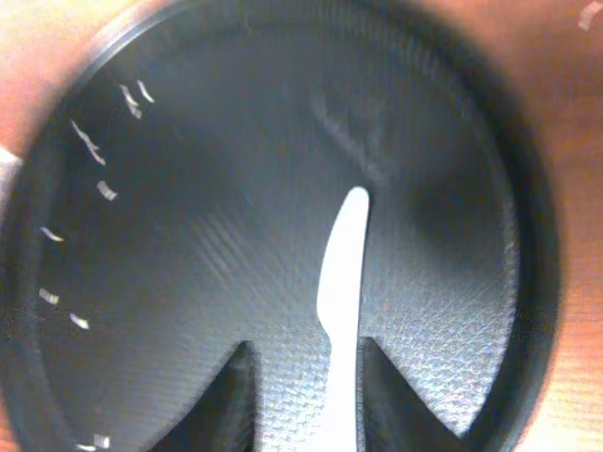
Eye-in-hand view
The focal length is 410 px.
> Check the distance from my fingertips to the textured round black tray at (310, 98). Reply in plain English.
Straight-line range from the fingertips to the textured round black tray at (310, 98): 186 mm.
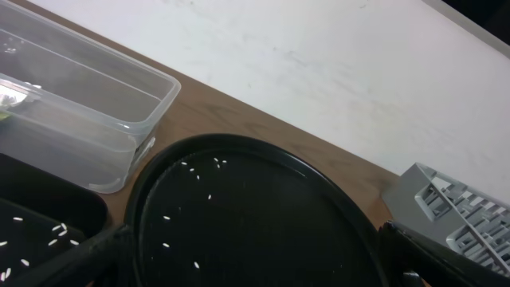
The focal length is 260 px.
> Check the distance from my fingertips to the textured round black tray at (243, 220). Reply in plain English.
Straight-line range from the fingertips to the textured round black tray at (243, 220): 234 mm.
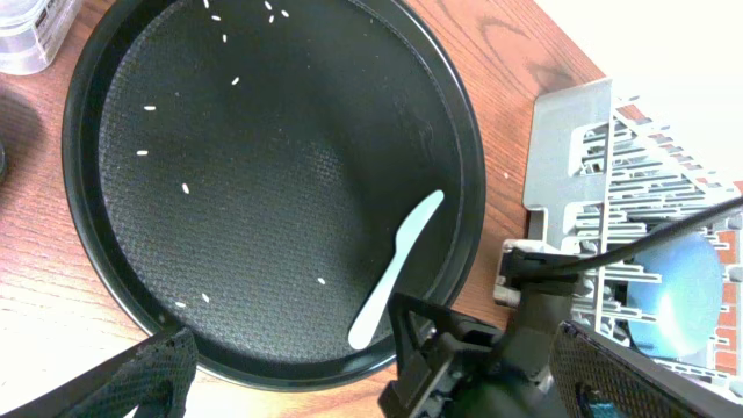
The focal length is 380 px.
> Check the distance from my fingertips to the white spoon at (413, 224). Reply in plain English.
Straight-line range from the fingertips to the white spoon at (413, 224): 285 mm.
